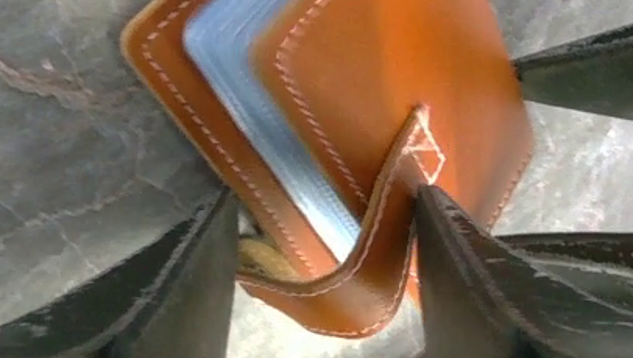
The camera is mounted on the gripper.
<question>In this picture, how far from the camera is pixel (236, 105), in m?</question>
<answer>0.122 m.</answer>
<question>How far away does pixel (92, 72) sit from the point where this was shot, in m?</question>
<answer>0.123 m.</answer>
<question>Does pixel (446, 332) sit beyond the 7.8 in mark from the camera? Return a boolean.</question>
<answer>False</answer>
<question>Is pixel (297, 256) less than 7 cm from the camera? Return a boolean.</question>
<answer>False</answer>
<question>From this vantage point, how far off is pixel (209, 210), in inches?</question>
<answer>5.0 in.</answer>
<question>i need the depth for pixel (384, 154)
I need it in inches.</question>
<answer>5.3 in.</answer>
